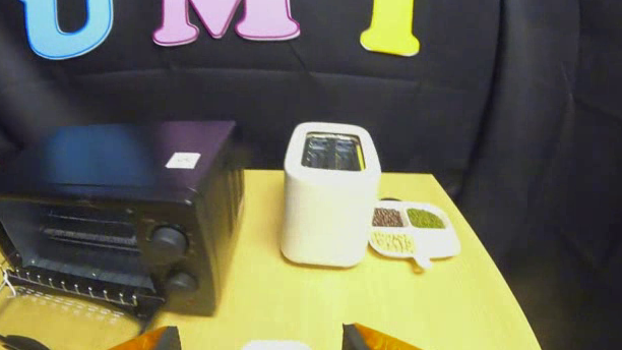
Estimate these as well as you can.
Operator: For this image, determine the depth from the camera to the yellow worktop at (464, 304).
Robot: 374 mm
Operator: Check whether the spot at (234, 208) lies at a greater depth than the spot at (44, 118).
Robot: No
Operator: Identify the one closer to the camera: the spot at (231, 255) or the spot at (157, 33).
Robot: The spot at (231, 255)
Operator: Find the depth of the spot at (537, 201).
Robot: 817 mm
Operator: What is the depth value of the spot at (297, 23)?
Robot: 708 mm
